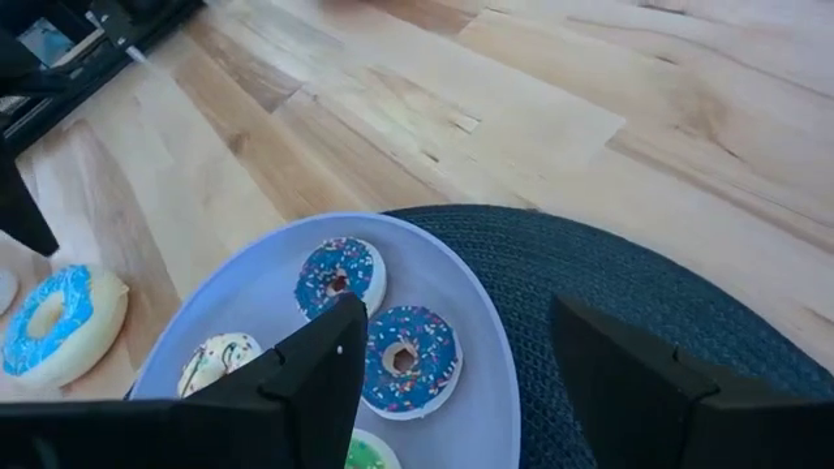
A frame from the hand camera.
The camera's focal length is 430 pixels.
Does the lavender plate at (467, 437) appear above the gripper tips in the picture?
No.

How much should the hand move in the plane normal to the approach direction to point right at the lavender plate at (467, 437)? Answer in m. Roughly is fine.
Aligning the claw with the lavender plate at (467, 437) in the gripper frame takes 0.01 m right and 0.07 m down.

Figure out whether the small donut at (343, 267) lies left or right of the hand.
To reach the small donut at (343, 267), the hand has to go left.

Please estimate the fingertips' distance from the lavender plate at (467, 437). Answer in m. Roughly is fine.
The gap between the jaw tips and the lavender plate at (467, 437) is about 0.08 m.

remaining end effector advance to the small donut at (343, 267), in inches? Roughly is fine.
In the gripper's forward direction, the gap from the tips to the small donut at (343, 267) measures 4 in.

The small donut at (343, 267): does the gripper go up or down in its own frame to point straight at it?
For pointing at the small donut at (343, 267), the required vertical shift in the tool frame is down.

